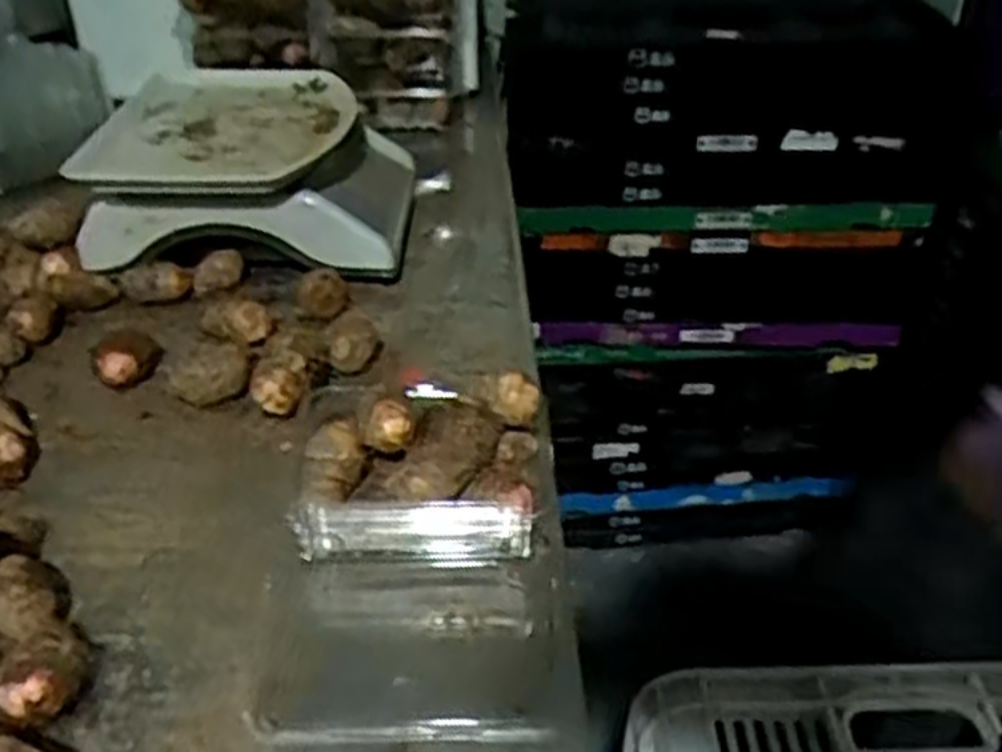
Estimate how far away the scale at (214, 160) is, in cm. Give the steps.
Edge pixels: (58, 171), (415, 180)
Real span ≈ 34.6 cm
Span in the image = √((415 - 58)² + (180 - 171)²) = 357 px
Focal length ≈ 1010 px
Distance = focal length × real span / span in the image = 1010 × 34.6 / 357 = 97.9 cm
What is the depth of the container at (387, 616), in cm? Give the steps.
Edge pixels: (540, 425), (540, 745)
Real span ≈ 18.1 cm
Span in the image = 745 - 425 = 320 px
Distance = focal length × real span / span in the image = 1010 × 18.1 / 320 = 57.1 cm
